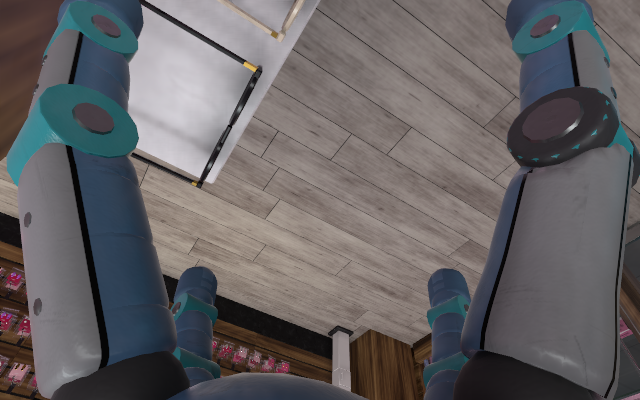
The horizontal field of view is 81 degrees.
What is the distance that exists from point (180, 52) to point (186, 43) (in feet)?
0.03

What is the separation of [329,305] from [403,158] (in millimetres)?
1350

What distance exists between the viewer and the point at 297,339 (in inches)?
112.98

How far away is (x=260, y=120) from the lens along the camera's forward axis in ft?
6.00

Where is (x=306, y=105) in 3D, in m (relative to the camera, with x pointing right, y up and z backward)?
(-0.064, 0.445, -1.769)

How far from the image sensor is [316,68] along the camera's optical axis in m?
1.66

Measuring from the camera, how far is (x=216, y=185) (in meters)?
2.09

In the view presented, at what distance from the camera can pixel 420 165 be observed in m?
1.96

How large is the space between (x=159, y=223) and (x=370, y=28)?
164.2 centimetres

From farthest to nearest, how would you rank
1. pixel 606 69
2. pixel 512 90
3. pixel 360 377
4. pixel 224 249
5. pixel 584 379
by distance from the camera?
pixel 360 377 → pixel 224 249 → pixel 512 90 → pixel 606 69 → pixel 584 379

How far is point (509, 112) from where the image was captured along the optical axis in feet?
5.77

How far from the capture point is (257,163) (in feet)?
6.52

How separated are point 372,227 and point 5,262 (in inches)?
82.79

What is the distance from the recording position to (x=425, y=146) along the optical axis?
188.9 centimetres

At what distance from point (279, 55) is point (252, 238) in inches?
82.86

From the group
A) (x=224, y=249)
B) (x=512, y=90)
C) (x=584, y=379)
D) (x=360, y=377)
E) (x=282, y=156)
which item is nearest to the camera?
(x=584, y=379)

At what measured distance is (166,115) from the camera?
0.36 metres

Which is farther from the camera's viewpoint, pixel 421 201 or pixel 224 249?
pixel 224 249

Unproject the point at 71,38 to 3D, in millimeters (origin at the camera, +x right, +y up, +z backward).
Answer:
(-45, 29, -68)

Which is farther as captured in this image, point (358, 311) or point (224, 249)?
point (358, 311)

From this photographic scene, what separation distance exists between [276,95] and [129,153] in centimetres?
175.5

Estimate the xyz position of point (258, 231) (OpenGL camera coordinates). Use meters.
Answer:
(-0.378, -0.194, -2.311)

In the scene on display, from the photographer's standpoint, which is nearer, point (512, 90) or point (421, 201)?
point (512, 90)
